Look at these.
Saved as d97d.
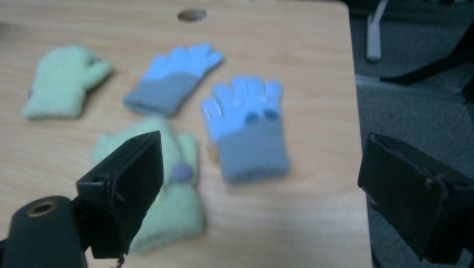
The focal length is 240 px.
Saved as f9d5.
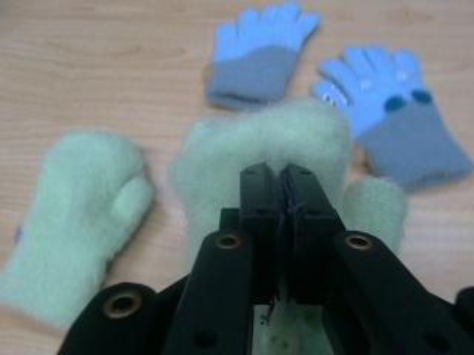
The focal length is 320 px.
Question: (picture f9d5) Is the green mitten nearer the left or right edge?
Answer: left

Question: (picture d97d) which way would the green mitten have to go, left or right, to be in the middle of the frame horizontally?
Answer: right

